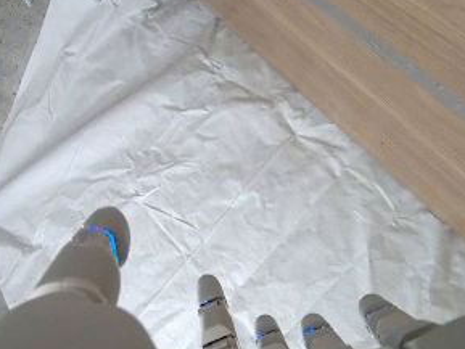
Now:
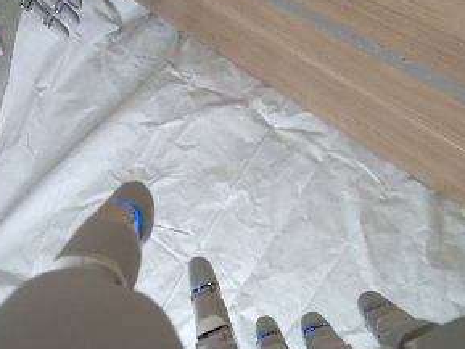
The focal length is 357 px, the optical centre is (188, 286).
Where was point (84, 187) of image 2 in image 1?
[97, 160]
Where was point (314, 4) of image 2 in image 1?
[354, 11]
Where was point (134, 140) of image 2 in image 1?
[154, 122]
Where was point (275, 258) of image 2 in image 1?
[277, 266]
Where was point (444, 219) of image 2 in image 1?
[453, 258]
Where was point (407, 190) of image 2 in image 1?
[421, 221]
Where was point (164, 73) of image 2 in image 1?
[195, 59]
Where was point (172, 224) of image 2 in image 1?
[179, 213]
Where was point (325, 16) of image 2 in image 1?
[364, 26]
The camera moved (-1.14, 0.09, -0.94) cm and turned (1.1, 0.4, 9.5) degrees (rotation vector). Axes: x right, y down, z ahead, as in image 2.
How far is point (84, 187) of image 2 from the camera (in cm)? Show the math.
Same point in image 1: (97, 160)
Lens distortion: small, but non-square pixels can throw off triangulation
Estimated depth ≈ 87.2 cm
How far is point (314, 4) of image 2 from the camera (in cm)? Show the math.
Same point in image 1: (354, 11)
Lens distortion: small, but non-square pixels can throw off triangulation
Estimated depth ≈ 36.8 cm
